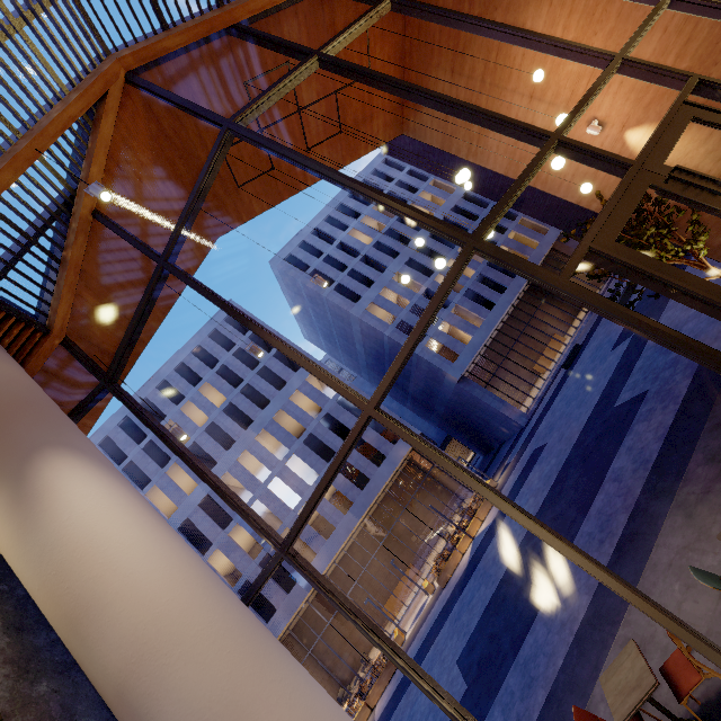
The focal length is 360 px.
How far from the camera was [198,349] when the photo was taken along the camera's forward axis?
32.3m

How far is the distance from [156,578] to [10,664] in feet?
5.17

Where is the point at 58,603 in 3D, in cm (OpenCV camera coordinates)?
(-270, 217, 322)

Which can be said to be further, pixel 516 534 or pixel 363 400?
pixel 516 534

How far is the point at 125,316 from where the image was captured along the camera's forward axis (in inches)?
303

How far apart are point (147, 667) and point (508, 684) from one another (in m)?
8.93

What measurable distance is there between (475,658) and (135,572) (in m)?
11.5

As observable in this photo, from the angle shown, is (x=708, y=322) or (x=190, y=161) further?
(x=708, y=322)

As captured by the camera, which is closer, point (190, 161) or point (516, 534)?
point (190, 161)

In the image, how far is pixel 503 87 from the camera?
8.19 meters

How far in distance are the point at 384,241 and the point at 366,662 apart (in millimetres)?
33506

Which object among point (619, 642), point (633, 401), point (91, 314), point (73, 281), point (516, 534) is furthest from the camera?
point (516, 534)

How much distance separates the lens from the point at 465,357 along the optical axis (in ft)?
96.0

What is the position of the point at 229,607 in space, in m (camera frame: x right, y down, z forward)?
(-1.26, 2.37, 3.45)

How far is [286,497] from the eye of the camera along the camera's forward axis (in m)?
32.2

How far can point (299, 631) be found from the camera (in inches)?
1147

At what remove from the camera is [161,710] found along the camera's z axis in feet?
9.25

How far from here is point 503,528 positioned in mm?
16281

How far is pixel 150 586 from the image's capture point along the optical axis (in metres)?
3.29

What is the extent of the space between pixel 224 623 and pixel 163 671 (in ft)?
1.72

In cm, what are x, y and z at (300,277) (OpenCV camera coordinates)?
(-567, -780, 3394)

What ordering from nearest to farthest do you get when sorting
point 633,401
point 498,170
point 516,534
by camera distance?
1. point 498,170
2. point 633,401
3. point 516,534

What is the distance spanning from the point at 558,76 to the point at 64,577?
11107 millimetres
